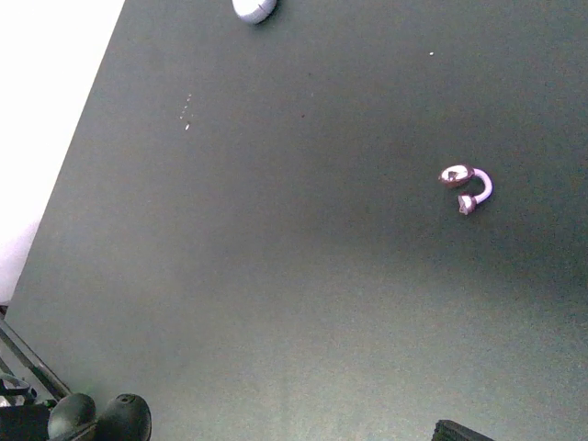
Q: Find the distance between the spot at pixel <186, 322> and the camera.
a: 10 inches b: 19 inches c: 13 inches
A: c: 13 inches
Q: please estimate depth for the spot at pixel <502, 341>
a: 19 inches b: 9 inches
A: b: 9 inches
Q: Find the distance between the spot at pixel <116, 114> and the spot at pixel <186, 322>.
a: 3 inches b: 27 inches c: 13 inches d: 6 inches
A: c: 13 inches
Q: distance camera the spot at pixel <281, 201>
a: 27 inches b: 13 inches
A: b: 13 inches
